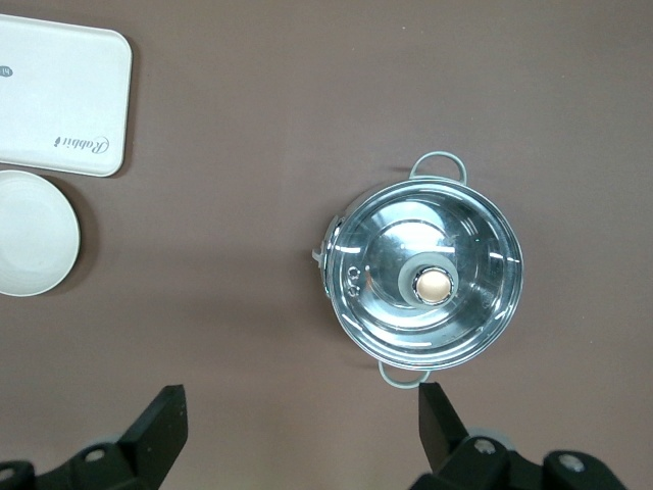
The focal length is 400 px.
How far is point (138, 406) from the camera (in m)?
0.662
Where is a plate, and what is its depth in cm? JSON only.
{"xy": [39, 229], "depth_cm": 63.1}
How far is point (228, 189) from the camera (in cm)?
61.8
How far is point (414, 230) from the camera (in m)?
0.563
